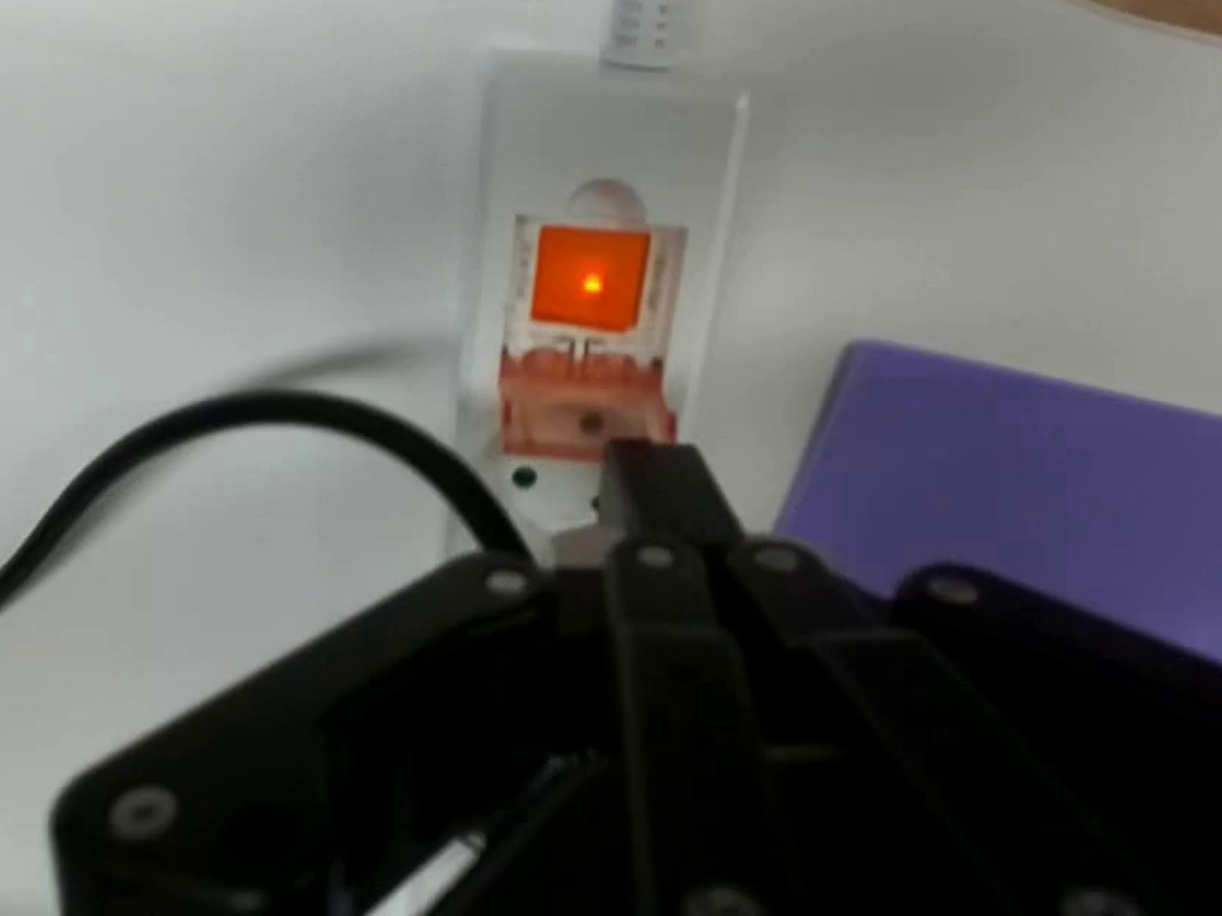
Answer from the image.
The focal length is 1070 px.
To pick up the red-orange switch, how wide is it across?
around 0.8 in

